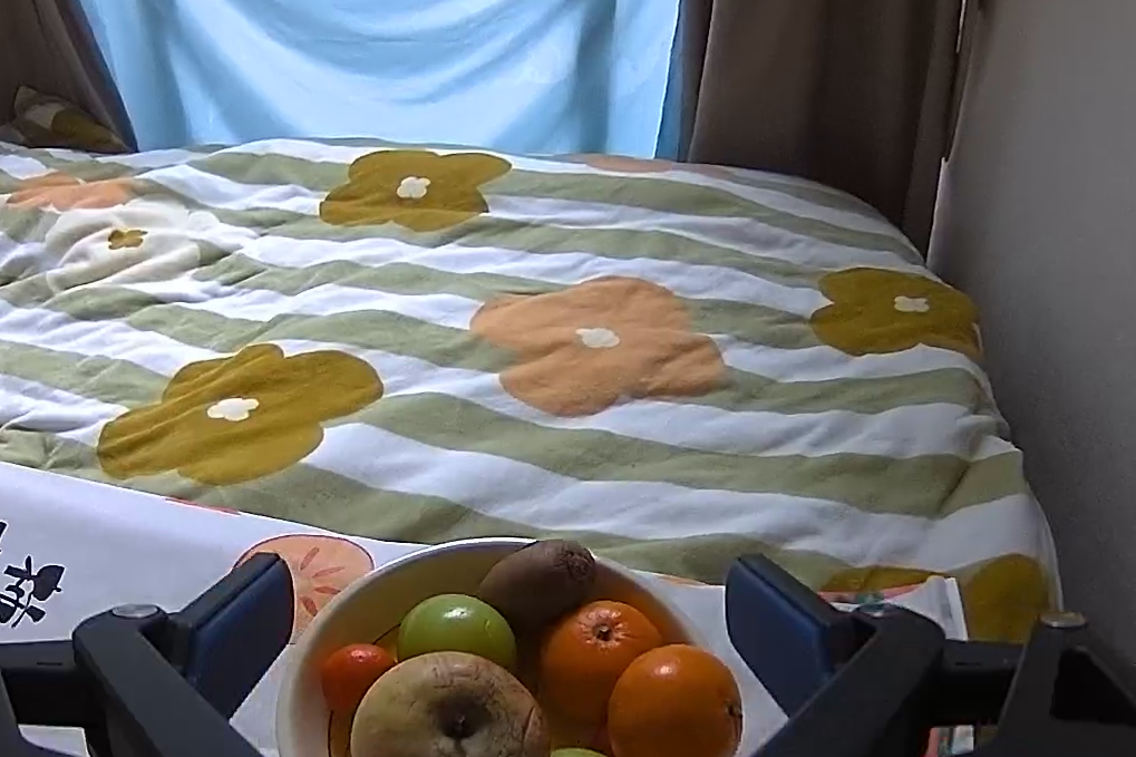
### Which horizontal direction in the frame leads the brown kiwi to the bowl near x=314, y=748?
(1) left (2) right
1

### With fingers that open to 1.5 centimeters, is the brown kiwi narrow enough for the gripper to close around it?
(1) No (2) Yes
1

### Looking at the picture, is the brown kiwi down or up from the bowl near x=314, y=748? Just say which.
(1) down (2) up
2

